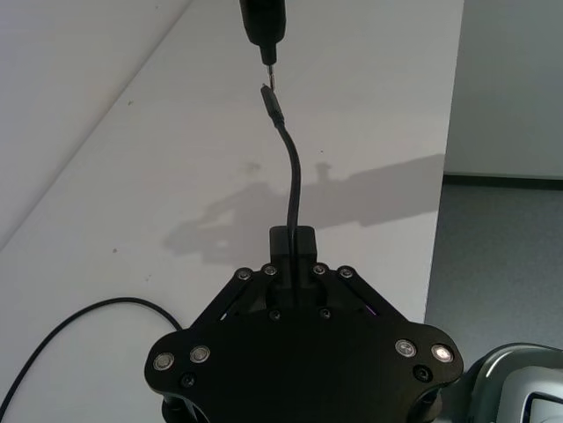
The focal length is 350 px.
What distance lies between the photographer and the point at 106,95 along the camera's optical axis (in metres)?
0.586

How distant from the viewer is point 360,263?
32.9cm

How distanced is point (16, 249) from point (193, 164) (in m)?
0.229

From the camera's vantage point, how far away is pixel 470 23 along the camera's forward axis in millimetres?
850

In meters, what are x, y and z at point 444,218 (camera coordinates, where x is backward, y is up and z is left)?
(-1.248, -0.021, -0.594)

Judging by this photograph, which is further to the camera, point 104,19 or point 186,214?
point 104,19

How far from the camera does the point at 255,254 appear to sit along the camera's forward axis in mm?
350

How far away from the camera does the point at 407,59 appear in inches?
20.71

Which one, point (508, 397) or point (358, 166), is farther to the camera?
point (508, 397)

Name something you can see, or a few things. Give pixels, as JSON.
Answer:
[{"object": "data cable", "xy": [294, 175]}]

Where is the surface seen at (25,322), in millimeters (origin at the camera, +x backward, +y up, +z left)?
(-343, -109, 256)

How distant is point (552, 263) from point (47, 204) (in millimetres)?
1365

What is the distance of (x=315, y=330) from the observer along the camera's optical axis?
10.7 cm

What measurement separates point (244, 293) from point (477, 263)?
1.197m

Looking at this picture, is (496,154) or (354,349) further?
(496,154)

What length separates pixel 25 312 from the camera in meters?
0.349

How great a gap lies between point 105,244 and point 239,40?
465mm

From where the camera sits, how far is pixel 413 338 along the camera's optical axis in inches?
4.08
